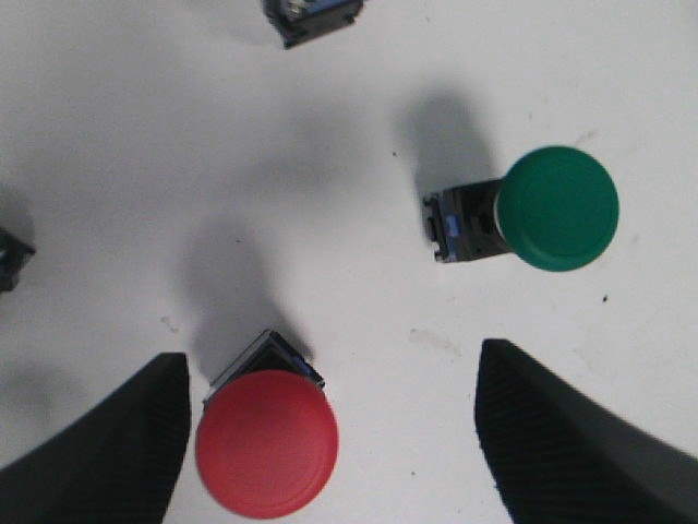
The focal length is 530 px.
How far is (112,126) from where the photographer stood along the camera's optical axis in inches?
8.64

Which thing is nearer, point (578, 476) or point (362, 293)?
point (578, 476)

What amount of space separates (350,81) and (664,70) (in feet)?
0.498

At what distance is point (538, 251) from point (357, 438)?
116mm

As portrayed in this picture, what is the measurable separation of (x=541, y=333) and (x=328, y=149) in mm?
126

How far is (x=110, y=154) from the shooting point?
219 millimetres

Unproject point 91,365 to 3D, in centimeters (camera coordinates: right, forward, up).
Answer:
(-10.2, 21.3, -5.0)

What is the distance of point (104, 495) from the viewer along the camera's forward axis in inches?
2.99

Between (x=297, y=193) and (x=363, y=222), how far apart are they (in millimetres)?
31

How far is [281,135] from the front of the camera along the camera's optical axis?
230 millimetres

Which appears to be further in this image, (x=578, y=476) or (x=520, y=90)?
(x=520, y=90)

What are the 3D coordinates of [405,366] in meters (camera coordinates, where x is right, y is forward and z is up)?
(0.024, 0.233, -0.056)

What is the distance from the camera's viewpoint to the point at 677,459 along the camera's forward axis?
71mm

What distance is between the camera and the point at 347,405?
0.748 ft

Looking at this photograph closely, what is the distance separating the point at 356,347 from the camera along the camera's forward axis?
23.0cm

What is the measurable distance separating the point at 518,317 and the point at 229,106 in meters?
0.157

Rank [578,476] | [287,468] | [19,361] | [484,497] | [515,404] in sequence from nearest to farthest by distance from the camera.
[578,476]
[515,404]
[287,468]
[19,361]
[484,497]

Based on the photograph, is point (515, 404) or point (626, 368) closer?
point (515, 404)

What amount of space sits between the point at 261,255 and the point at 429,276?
7.4cm

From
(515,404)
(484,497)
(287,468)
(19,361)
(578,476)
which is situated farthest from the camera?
(484,497)

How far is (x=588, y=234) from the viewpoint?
169 mm

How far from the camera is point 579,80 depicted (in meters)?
0.250

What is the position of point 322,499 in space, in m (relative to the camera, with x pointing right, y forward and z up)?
(-0.011, 0.224, -0.109)
